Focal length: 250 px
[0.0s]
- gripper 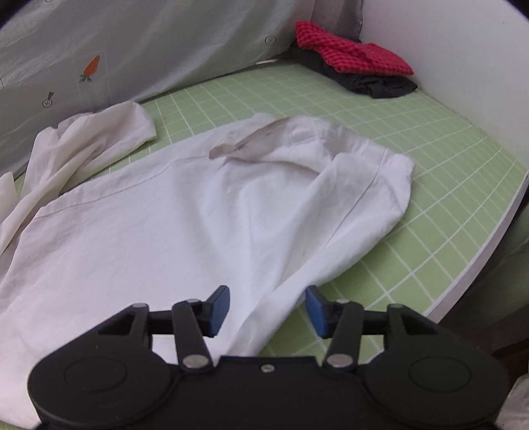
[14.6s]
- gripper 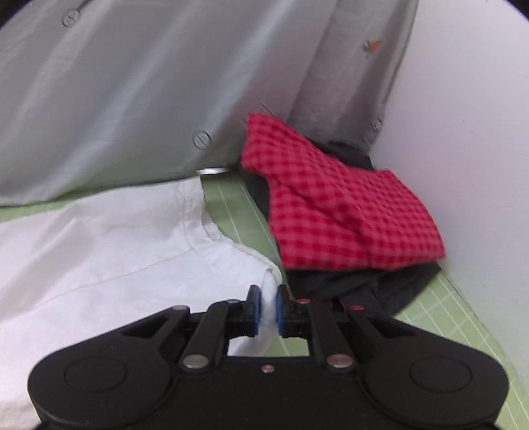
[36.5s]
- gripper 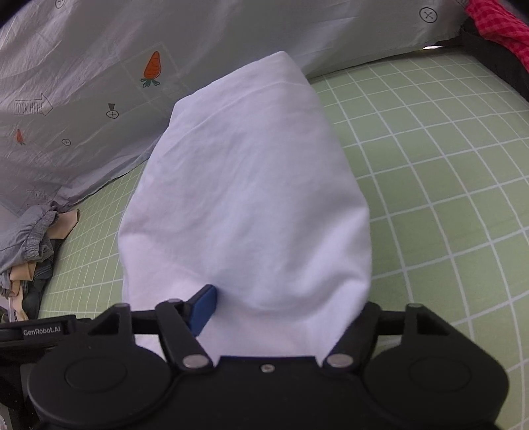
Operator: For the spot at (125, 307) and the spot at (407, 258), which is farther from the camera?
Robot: spot at (407, 258)
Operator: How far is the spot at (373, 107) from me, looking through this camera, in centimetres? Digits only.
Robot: 25.3
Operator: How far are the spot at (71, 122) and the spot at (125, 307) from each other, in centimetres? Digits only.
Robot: 53.9
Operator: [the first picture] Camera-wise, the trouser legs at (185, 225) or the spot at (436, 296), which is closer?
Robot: spot at (436, 296)
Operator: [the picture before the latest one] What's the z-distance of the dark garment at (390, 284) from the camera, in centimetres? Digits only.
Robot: 26.0
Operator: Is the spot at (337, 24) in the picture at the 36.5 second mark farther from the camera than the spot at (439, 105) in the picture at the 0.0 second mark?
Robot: No
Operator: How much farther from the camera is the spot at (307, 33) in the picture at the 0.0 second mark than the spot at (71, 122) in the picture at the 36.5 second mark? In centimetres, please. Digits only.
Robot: 7.2
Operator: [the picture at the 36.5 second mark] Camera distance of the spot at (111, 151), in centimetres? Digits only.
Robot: 46.8
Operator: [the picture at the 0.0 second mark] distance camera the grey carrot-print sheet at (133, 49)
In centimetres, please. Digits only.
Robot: 37.4
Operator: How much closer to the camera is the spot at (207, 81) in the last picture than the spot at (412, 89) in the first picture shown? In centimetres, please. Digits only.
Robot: 13.3
